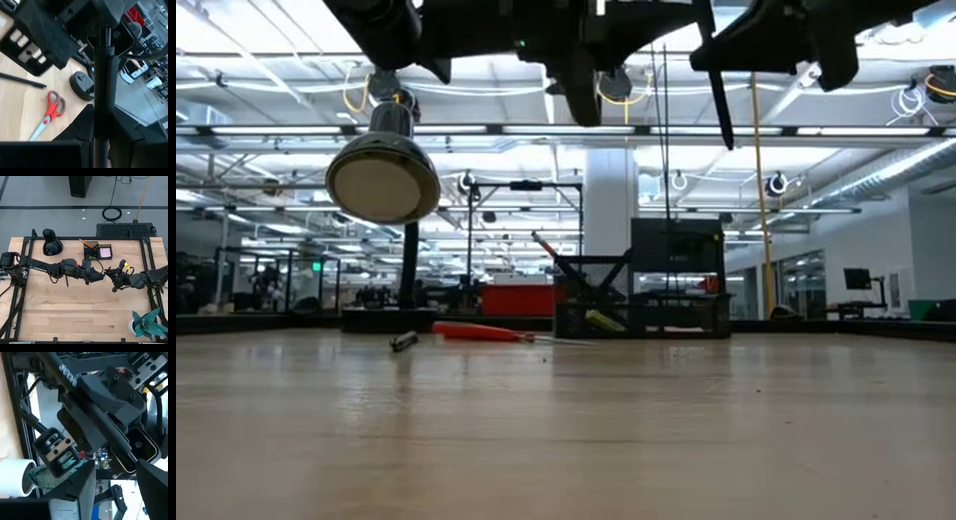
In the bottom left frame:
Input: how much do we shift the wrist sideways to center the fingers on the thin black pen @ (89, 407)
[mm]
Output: left 19 mm
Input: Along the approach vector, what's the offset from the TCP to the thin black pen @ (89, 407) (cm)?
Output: roughly 2.2 cm
